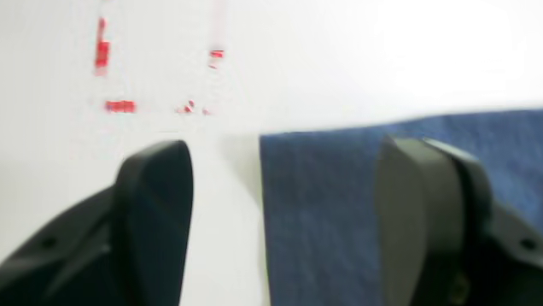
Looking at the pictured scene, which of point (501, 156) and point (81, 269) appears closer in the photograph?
point (81, 269)

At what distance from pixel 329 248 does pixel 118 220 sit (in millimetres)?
178

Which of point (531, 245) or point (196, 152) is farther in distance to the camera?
point (196, 152)

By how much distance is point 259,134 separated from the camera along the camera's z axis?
0.907 feet

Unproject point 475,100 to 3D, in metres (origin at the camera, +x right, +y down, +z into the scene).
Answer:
(0.114, -0.029, 0.257)

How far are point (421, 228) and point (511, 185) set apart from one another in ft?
0.621

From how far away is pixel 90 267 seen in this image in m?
0.079

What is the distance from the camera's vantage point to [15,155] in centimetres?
30.3

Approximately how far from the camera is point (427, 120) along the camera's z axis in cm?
25.9

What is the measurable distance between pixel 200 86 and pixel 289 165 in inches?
2.99

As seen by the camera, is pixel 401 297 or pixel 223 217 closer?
pixel 401 297

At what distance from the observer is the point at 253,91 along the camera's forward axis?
285 mm

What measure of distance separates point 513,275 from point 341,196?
7.18 inches

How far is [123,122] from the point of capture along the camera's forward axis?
0.295m

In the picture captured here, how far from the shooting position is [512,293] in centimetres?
7.3

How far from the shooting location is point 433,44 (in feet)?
0.890

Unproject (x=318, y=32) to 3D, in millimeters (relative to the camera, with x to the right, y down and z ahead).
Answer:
(29, -72, 288)

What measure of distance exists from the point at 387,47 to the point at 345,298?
0.147 m

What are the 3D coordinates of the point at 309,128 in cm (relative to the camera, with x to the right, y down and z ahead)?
(2.2, -1.4, 27.2)

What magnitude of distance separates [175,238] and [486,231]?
0.065 m

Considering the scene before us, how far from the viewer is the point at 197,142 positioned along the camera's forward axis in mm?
282
